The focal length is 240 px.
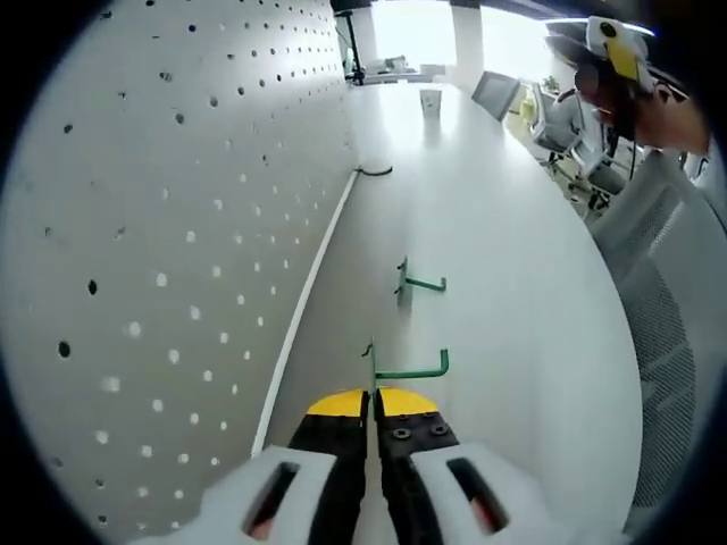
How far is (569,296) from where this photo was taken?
177mm

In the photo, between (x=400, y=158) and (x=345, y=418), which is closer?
(x=345, y=418)

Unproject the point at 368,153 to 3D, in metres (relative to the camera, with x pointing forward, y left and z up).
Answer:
(0.413, -0.002, 0.234)

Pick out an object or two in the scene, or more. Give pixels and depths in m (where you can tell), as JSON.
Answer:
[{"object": "small cup", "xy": [431, 100], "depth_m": 0.542}, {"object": "white table", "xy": [500, 250], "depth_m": 0.226}, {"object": "white pegboard", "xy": [170, 227], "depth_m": 0.077}, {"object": "black cable", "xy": [375, 172]}, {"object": "green hook", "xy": [409, 374]}, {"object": "grey mesh chair", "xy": [670, 341]}]

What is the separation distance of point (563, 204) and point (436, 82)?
3.326m

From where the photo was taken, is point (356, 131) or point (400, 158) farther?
point (356, 131)

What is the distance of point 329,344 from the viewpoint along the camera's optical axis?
0.187 meters

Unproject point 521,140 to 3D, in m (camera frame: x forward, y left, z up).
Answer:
(2.365, -2.099, 1.869)

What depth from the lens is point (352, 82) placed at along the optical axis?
1.569 metres

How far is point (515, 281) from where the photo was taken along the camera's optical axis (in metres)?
0.200

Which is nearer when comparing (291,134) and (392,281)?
(291,134)

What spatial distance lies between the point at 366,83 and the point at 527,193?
3.509m

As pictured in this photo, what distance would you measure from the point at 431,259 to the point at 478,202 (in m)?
0.126

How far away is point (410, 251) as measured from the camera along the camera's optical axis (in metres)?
0.240

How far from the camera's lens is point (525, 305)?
7.17 inches

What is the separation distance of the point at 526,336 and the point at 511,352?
0.070 feet

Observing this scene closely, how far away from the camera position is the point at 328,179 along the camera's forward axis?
25.5 cm

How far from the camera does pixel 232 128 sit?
0.101 meters
